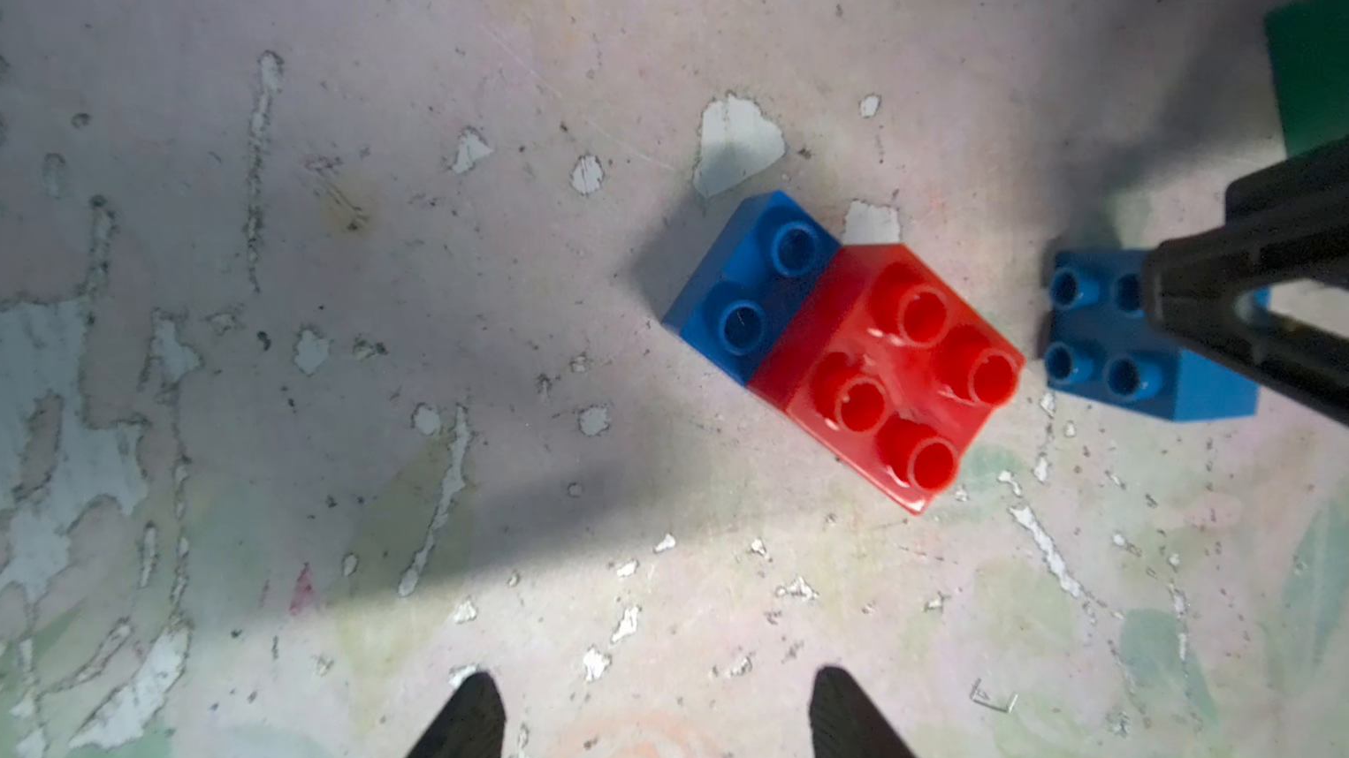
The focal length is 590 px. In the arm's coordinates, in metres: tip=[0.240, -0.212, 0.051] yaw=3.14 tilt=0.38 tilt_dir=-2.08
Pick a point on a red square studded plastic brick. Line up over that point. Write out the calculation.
Red square studded plastic brick: pixel (888, 367)
Going straight down, the gripper lands at: (622, 560)
Offset right in the picture ≈ 0.038 m
Offset up in the picture ≈ 0.046 m
Picture right, in the arm's axes = (cos(yaw), sin(yaw)) = (cos(3.14), sin(3.14)) = (-1.000, 0.002)
Picture up, in the arm's axes = (-sin(yaw), cos(yaw)) = (-0.002, -1.000)
Move = offset right × picture right + offset up × picture up = 0.038 × (-1.000, 0.002) + 0.046 × (-0.002, -1.000) = (-0.038, -0.046) m
New position = tip + move = (0.240, -0.212) + (-0.038, -0.046) = (0.202, -0.258) m
Length of the move = √((-0.038)² + (-0.046)²) = 0.060 m
Lined up before the move (within 0.02 m)? 0.060 ≥ 0.02, so no
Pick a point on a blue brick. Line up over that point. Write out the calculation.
Blue brick: pixel (747, 290)
Going straight down, the gripper lands at: (622, 560)
Offset right in the picture ≈ 0.020 m
Offset up in the picture ≈ 0.057 m
Picture right, in the arm's axes = (cos(yaw), sin(yaw)) = (cos(3.14), sin(3.14)) = (-1.000, 0.002)
Picture up, in the arm's axes = (-sin(yaw), cos(yaw)) = (-0.002, -1.000)
Move = offset right × picture right + offset up × picture up = 0.020 × (-1.000, 0.002) + 0.057 × (-0.002, -1.000) = (-0.020, -0.057) m
New position = tip + move = (0.240, -0.212) + (-0.020, -0.057) = (0.220, -0.269) m
Length of the move = √((-0.020)² + (-0.057)²) = 0.060 m
Lined up before the move (within 0.02 m)? 0.060 ≥ 0.02, so no
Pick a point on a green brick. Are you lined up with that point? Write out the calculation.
Green brick: pixel (1342, 91)
Going straight down, the gripper lands at: (622, 560)
Offset right in the picture ≈ 0.159 m
Offset up in the picture ≈ 0.096 m
Picture right, in the arm's axes = (cos(yaw), sin(yaw)) = (cos(3.14), sin(3.14)) = (-1.000, 0.002)
Picture up, in the arm's axes = (-sin(yaw), cos(yaw)) = (-0.002, -1.000)
Move = offset right × picture right + offset up × picture up = 0.159 × (-1.000, 0.002) + 0.096 × (-0.002, -1.000) = (-0.159, -0.096) m
New position = tip + move = (0.240, -0.212) + (-0.159, -0.096) = (0.081, -0.308) m
Length of the move = √((-0.159)² + (-0.096)²) = 0.186 m
Lined up (within 0.02 m)? 0.186 ≥ 0.02, so no
